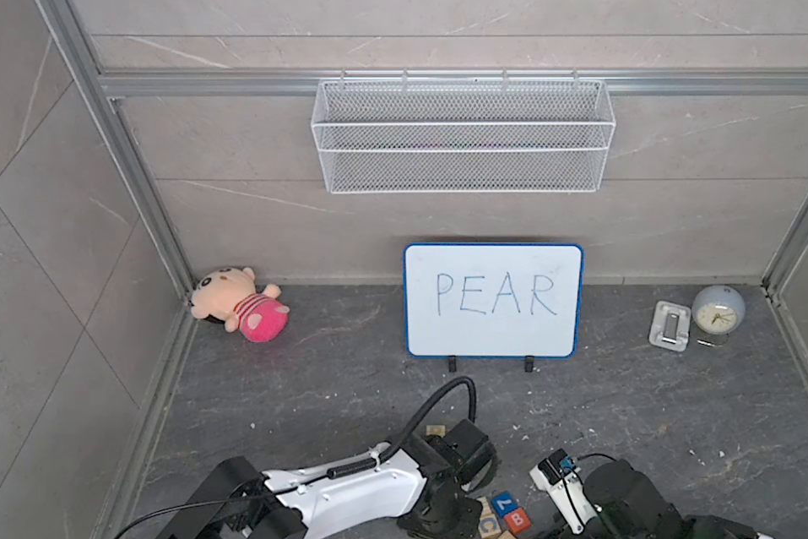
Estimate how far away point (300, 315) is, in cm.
118.7
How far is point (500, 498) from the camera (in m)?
0.933
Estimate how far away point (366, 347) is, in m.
1.133
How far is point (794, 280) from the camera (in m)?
1.240
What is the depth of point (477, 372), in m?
1.089
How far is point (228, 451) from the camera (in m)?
0.994
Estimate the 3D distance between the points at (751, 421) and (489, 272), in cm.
50.9
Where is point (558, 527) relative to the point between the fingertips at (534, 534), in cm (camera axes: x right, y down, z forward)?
1.7, -3.7, -8.9
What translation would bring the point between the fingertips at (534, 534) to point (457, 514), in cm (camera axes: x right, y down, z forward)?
-10.2, -3.3, -2.3
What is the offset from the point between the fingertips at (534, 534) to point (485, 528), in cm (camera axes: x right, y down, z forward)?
-5.9, 2.0, 9.1
